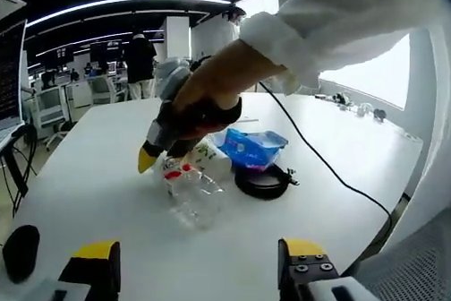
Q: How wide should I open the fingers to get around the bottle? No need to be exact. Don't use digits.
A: ten centimetres
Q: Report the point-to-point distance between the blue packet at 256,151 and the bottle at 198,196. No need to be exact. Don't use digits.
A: seventeen centimetres
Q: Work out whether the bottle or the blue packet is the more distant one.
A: the blue packet
